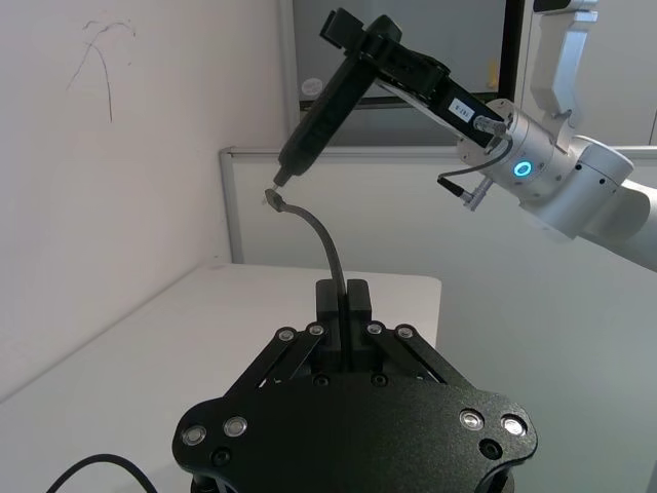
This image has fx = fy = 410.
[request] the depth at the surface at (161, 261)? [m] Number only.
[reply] 0.862
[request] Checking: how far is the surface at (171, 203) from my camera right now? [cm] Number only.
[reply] 87.5
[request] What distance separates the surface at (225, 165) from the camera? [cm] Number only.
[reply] 106.7
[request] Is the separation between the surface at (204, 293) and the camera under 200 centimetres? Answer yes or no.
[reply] Yes.
